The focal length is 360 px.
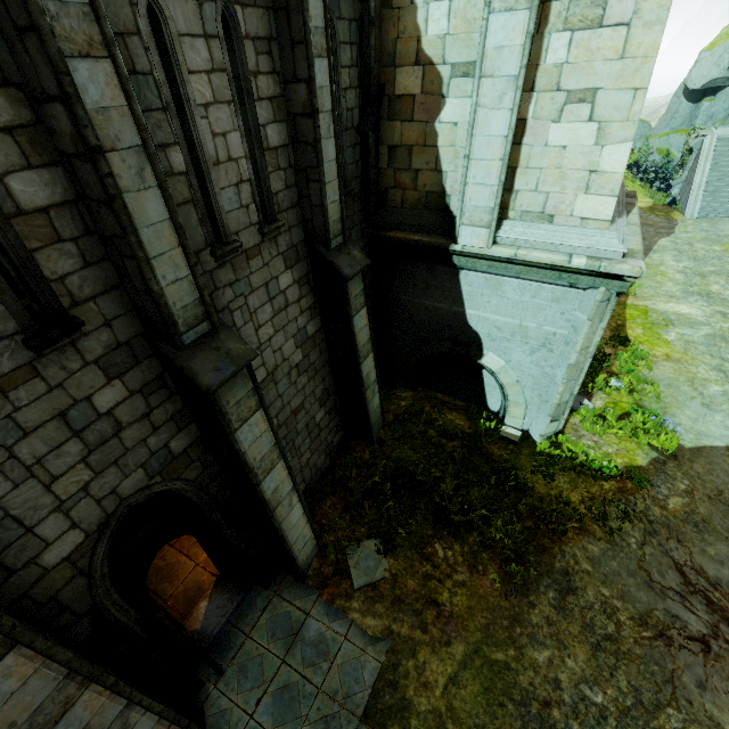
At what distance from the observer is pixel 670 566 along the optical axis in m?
7.32

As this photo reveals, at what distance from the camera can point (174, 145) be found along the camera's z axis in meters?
4.05

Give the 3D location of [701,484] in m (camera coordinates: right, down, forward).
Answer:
(7.94, 2.84, 8.60)

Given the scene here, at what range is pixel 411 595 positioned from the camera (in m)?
7.00

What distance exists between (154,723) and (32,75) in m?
7.09

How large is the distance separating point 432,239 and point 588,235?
9.26ft

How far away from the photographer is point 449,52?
6.29 meters

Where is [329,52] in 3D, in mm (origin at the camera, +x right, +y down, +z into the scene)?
(-486, -4360, 5102)

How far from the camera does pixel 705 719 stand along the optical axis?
5.67 m

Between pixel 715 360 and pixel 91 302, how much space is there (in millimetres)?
16031

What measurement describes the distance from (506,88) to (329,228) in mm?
3536

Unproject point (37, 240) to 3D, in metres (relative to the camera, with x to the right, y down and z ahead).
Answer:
(-2.89, -1.09, 3.22)

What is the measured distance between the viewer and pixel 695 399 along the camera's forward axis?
34.6 feet

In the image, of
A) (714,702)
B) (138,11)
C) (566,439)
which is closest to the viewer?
(138,11)

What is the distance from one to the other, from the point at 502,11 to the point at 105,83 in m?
5.59

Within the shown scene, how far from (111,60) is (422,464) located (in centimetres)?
835

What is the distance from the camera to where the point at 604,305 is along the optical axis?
7000 millimetres

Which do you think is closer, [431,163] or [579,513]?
[431,163]

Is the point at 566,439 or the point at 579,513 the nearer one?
the point at 579,513

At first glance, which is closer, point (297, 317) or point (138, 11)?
point (138, 11)

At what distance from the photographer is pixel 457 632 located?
666cm

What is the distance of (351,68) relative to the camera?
638 centimetres

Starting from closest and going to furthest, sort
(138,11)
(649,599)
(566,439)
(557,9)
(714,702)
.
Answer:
(138,11)
(557,9)
(714,702)
(649,599)
(566,439)
